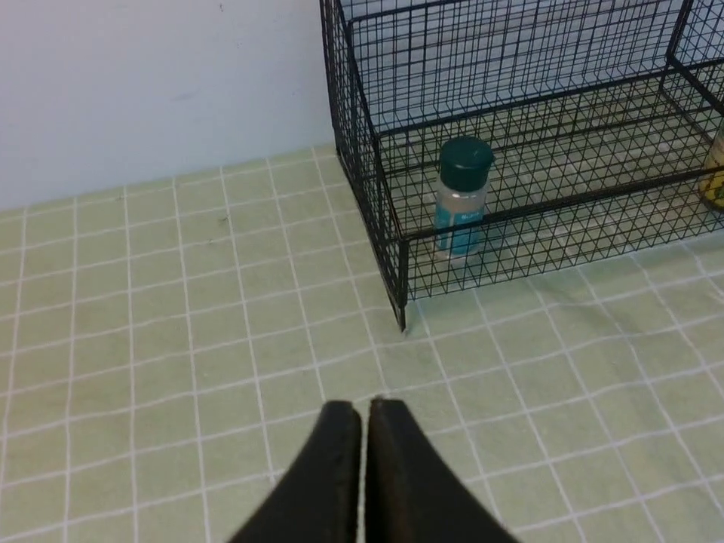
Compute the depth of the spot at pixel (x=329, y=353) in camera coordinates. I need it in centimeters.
54.1

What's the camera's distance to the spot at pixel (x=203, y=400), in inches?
20.5

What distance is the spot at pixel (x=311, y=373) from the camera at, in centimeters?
53.0

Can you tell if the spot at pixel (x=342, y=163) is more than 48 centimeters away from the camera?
yes

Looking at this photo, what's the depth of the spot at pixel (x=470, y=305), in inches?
22.2

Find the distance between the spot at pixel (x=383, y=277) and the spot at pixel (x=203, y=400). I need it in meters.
0.180

